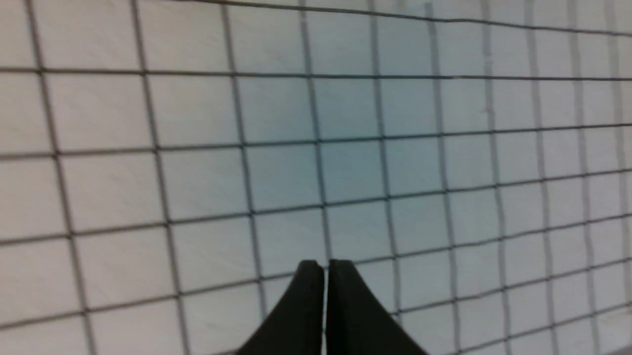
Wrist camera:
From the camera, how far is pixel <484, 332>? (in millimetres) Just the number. 345
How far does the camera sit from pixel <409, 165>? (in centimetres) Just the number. 30.8
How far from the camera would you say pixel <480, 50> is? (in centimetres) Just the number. 33.0
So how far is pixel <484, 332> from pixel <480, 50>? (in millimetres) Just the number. 214
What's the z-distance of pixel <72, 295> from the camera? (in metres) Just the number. 0.232
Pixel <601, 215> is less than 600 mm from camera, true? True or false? True.
